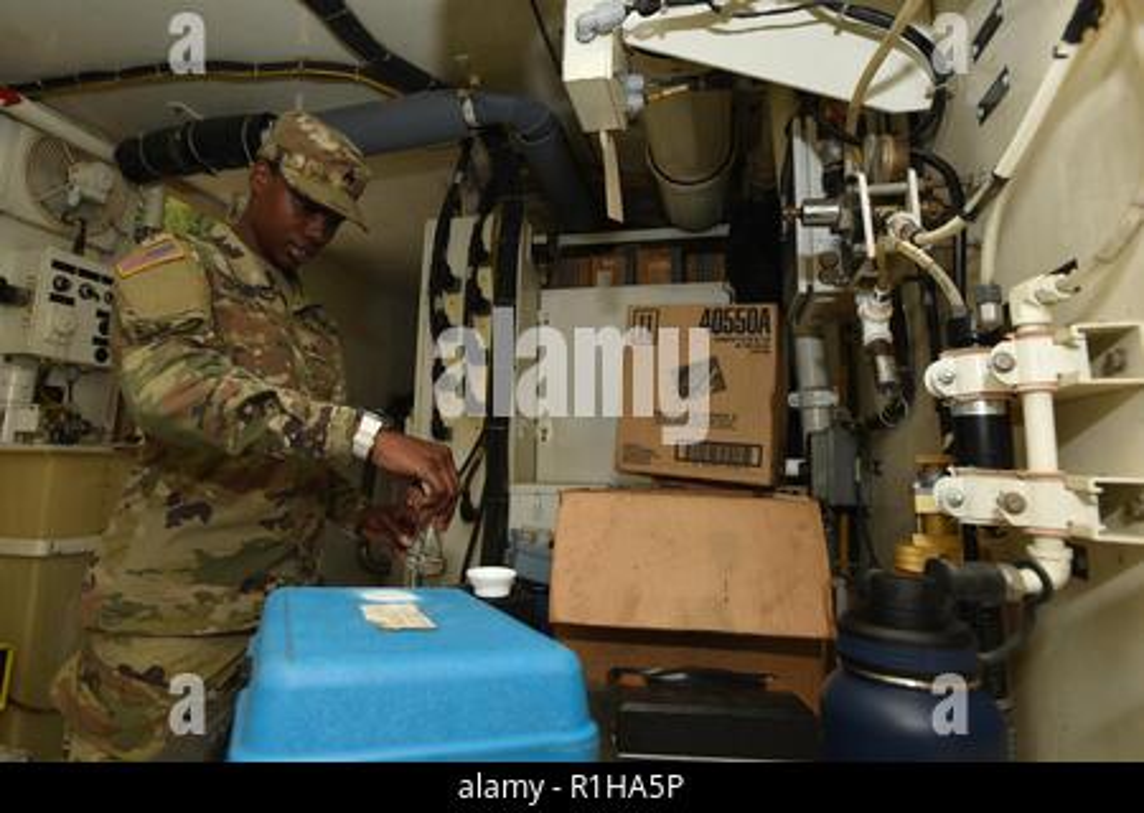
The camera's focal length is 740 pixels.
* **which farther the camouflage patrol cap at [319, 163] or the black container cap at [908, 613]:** camouflage patrol cap
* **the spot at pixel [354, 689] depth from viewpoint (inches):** 22.2
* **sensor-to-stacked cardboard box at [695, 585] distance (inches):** 40.3
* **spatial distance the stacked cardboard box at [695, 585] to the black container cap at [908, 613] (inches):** 16.0
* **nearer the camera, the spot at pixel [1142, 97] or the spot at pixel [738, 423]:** spot at pixel [1142, 97]
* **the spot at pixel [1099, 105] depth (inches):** 28.8
